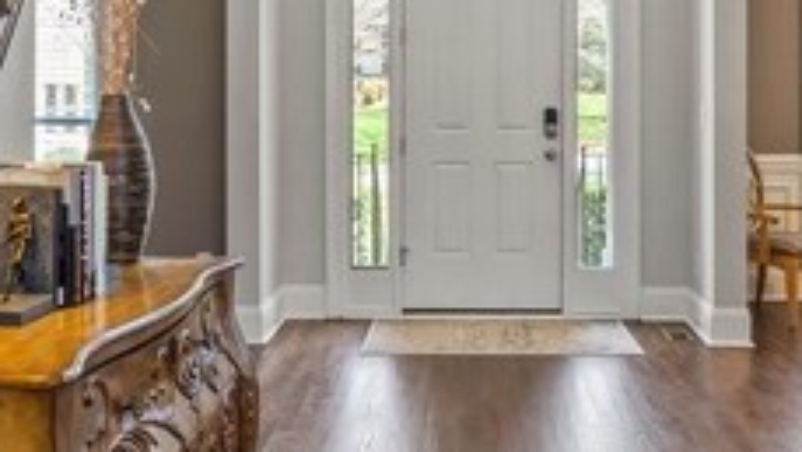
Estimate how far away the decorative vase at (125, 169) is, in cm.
228.3
